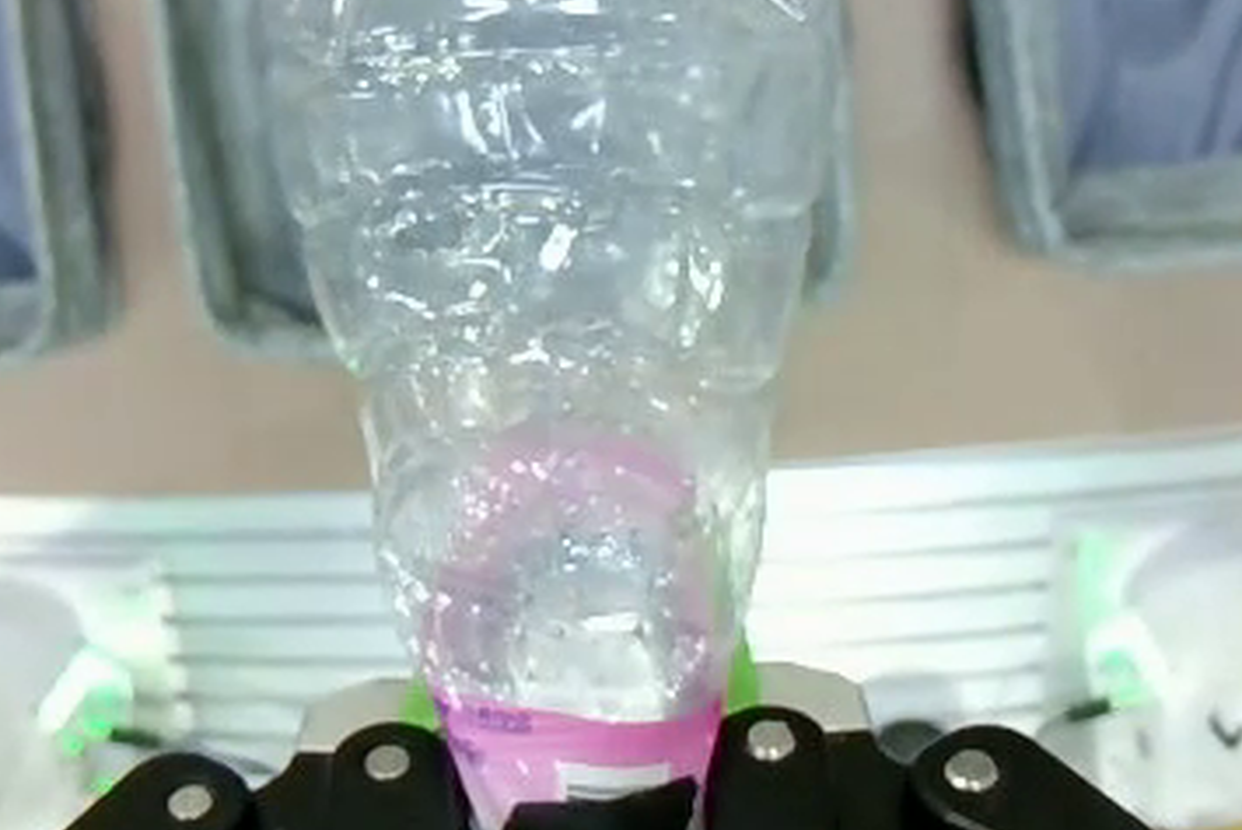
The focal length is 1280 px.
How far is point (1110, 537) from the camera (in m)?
0.755
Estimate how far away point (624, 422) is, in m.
0.111
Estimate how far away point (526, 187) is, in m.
0.111
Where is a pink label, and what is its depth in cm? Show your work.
Pixel: (589, 754)
Endpoints: (459, 763), (704, 766)
Size in the image = sqrt((704 - 459)**2 + (766 - 763)**2) = 245 px
Real size ~ 2.2 cm
Distance = focal length * real size / size in the image = 1280 * 2.2 / 245 = 11.5 cm
